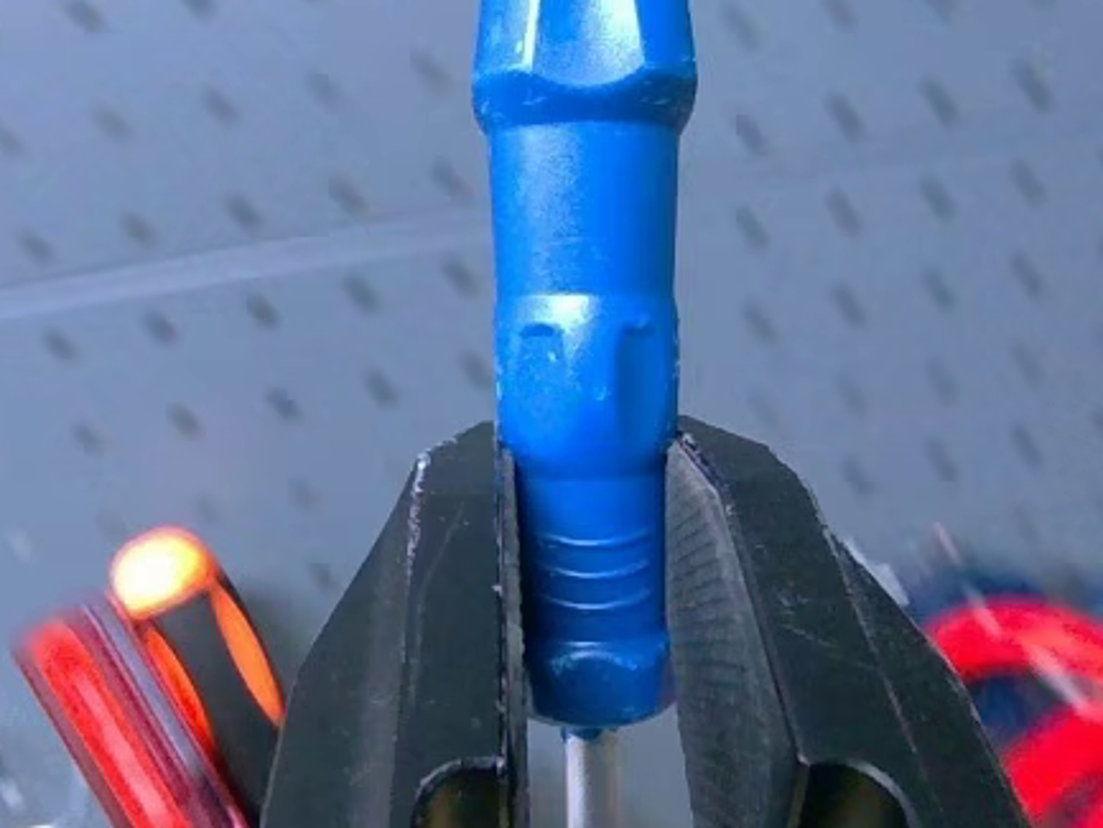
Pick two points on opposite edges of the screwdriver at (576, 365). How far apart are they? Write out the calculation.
Actual span ≈ 1.7 cm
Edges: (500, 365), (676, 365)
Span in pixels = 676 - 500 = 176 px
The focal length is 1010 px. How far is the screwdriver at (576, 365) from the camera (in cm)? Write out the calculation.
Distance = focal length * actual span / span in pixels = 1010 * 1.7 / 176 = 9.8 cm
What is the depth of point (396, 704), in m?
0.065
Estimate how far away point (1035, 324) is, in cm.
27.6
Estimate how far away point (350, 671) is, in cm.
6.9
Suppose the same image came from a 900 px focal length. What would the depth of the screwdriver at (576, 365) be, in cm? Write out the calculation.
Distance = focal length * actual span / span in pixels = 900 * 1.7 / 176 = 8.7 cm
